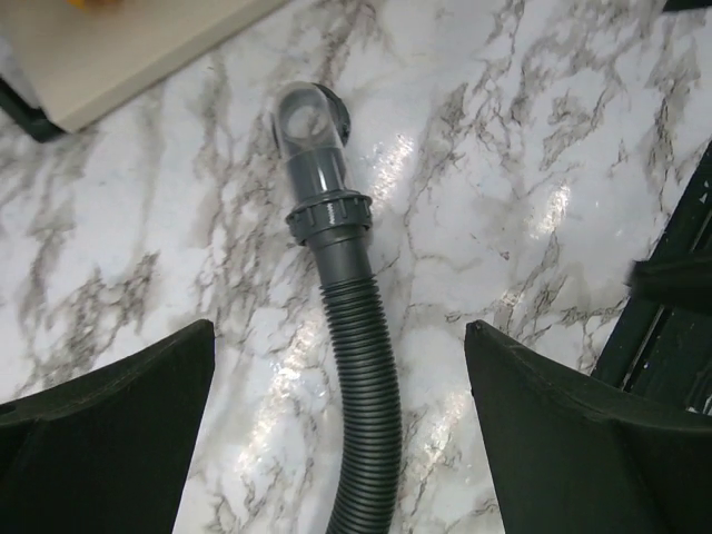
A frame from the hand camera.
Input: In image terms, is the black ribbed hose at column 329, row 219 left of the end effector? Yes or no?
Output: yes
Input: After going 0.092 metres forward, am I still short of the black ribbed hose at column 329, row 219? Yes or no?
Output: yes
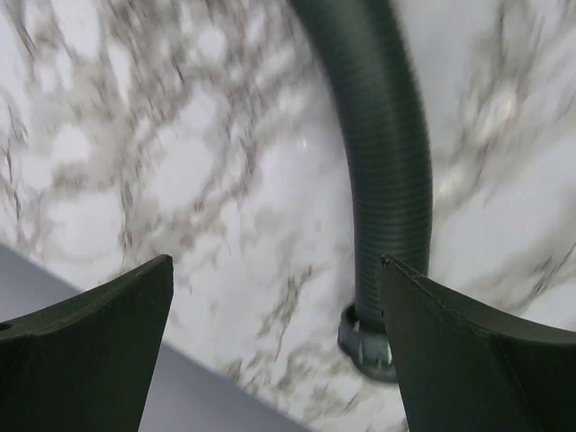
Input: In image terms, is the black ribbed hose left of the end effector? Yes or no?
Output: no
Input: After going 0.2 metres forward, am I still short of the black ribbed hose? Yes or no?
Output: no
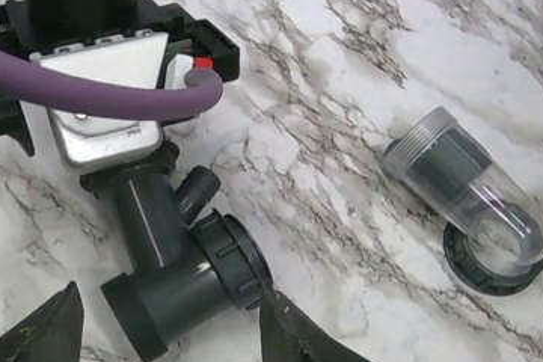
Input: In image terms, is the grey Y-shaped fitting at column 201, row 269 left of the end effector? Yes or no?
Output: no
Input: After going 0.18 metres forward, am I still short of the grey Y-shaped fitting at column 201, row 269? Yes or no?
Output: no
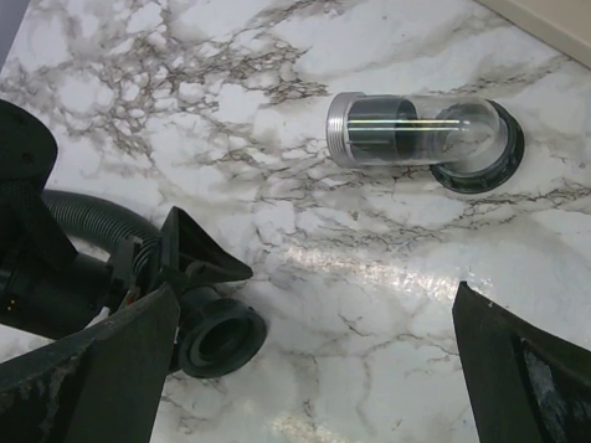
Input: In image terms, is the black ribbed hose at column 91, row 219 left of the end effector? Yes or no?
Output: yes
Input: After going 0.4 metres forward, am I still short of the black ribbed hose at column 91, row 219? Yes or no?
Output: no
